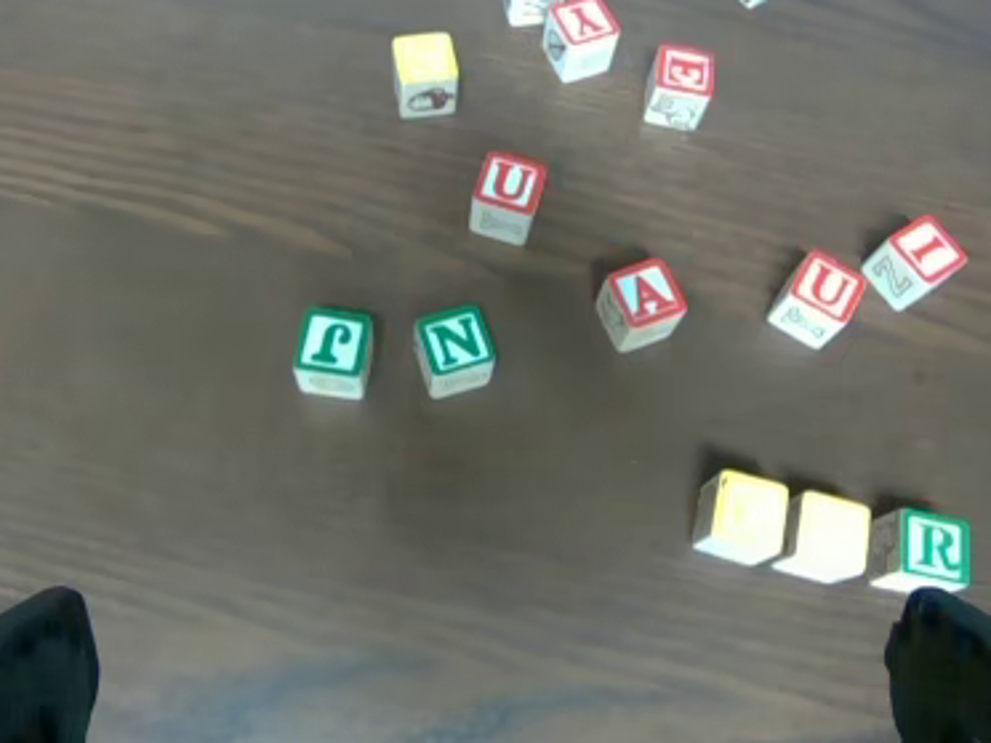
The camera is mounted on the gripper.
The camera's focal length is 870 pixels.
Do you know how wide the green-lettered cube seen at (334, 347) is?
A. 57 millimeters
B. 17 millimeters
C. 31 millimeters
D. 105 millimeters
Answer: C
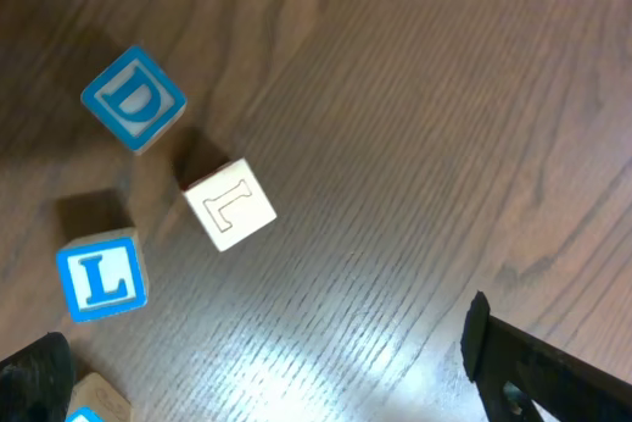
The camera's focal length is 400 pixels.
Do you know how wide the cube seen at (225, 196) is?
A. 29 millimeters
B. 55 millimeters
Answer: A
